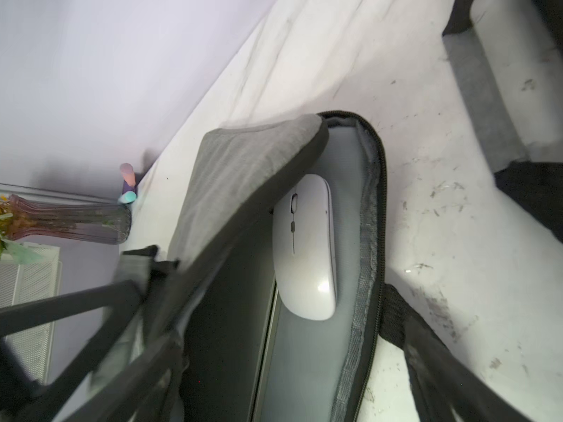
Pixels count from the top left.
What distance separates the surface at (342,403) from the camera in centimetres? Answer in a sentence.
I'd say 17.0 cm.

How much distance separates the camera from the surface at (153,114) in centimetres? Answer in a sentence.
It's roughly 48.8 cm from the lens.

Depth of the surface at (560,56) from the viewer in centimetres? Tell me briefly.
12.3 cm.

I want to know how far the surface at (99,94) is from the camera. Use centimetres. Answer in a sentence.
The camera is 43.4 cm from the surface at (99,94).

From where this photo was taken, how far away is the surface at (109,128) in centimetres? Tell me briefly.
50.0 cm, roughly.

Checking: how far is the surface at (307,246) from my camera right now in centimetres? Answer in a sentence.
That's 19.1 cm.

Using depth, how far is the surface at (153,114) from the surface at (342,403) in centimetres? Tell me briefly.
Around 53.8 cm, point to point.

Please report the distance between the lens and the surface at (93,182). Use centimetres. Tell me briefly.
Looks like 63.1 cm.

